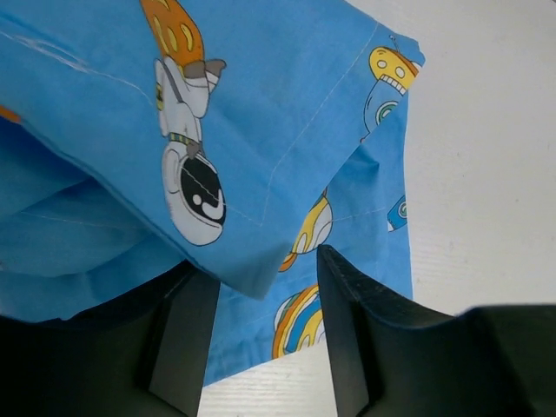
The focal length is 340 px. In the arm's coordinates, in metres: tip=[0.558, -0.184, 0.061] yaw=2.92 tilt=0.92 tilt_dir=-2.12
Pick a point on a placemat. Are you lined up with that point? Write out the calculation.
Placemat: at (252, 261)
Going straight down, the gripper lands at: (267, 250)
Offset right in the picture ≈ -0.012 m
Offset up in the picture ≈ -0.002 m
Picture right, in the arm's axes = (cos(yaw), sin(yaw)) = (cos(2.92), sin(2.92)) = (-0.976, 0.220)
Picture up, in the arm's axes = (-sin(yaw), cos(yaw)) = (-0.220, -0.976)
Move = offset right × picture right + offset up × picture up = -0.012 × (-0.976, 0.220) + (-0.002) × (-0.220, -0.976) = (0.012, -0.001) m
Goal = tip + move = (0.558, -0.184) + (0.012, -0.001) = (0.570, -0.185) m
Length of the move = √(0.012² + (-0.001)²) = 0.012 m
Lined up (within 0.02 m)? 0.012 < 0.02, so yes
